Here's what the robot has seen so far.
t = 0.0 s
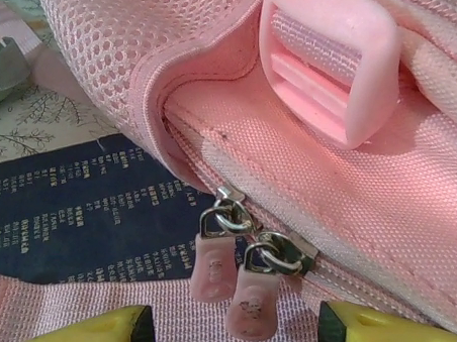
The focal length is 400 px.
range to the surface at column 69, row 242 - 15.0cm
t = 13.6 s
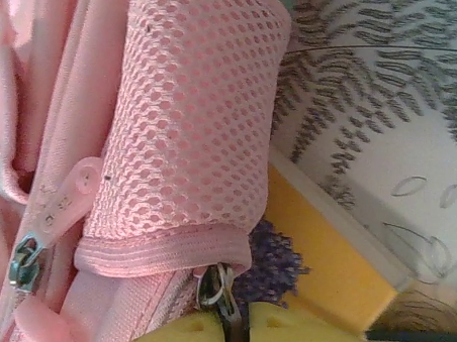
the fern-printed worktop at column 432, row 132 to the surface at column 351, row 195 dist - 3.8cm
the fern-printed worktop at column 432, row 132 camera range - 13.1cm
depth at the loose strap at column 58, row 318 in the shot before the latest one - 12.6cm
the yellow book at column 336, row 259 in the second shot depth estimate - 14.2cm
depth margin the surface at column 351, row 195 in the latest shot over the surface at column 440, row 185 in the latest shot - 2.4cm
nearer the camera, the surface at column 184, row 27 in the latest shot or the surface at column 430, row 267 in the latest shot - the surface at column 184, row 27 in the latest shot
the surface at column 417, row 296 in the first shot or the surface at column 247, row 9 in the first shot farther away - the surface at column 247, row 9 in the first shot
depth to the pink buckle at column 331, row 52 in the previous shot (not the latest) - 7.9cm
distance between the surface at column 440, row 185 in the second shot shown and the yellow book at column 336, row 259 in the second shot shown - 4.3cm
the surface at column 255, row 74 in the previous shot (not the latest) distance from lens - 10.6cm
